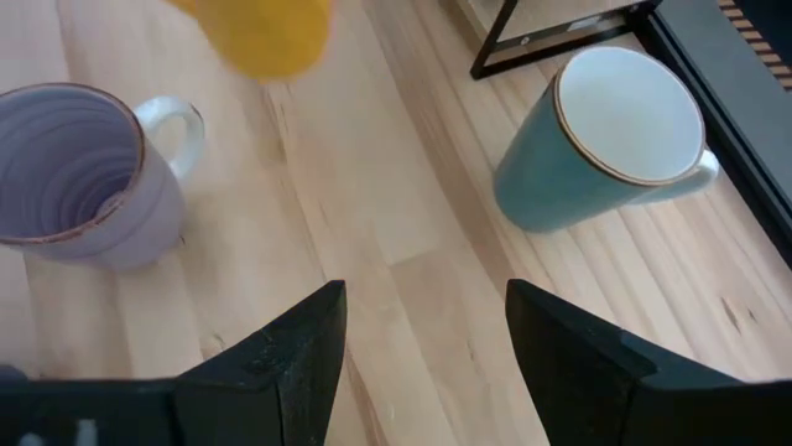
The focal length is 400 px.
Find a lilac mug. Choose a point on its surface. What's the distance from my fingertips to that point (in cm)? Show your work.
Where the fingertips would meet: at (431, 294), depth ≈ 10.9 cm
Lilac mug: at (92, 198), depth ≈ 26.6 cm
Ahead = object depth - fingertip depth = 26.6 - 10.9 = 15.7 cm
Right of the fingertips ≈ -21.2 cm
Down from the fingertips ≈ -3.7 cm
Straight-line distance = √(ahead² + right² + down²) = √(15.7² + (-21.2)² + (-3.7)²) = 26.6 cm
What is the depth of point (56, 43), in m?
0.323
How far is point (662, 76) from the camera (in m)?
0.244
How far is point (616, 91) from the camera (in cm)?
23.9
